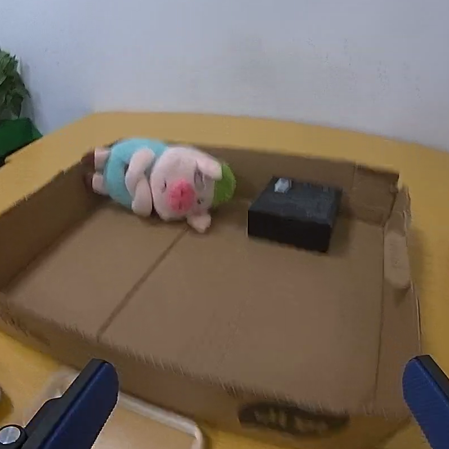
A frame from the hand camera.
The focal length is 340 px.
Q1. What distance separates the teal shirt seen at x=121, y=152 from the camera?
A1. I'd say 40.4 cm.

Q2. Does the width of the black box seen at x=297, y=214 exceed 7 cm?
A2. yes

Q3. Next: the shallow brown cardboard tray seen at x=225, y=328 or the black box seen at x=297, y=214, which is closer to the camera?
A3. The shallow brown cardboard tray is closer to the camera.

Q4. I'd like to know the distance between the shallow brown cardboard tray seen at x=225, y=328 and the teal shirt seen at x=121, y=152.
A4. About 26.5 cm.

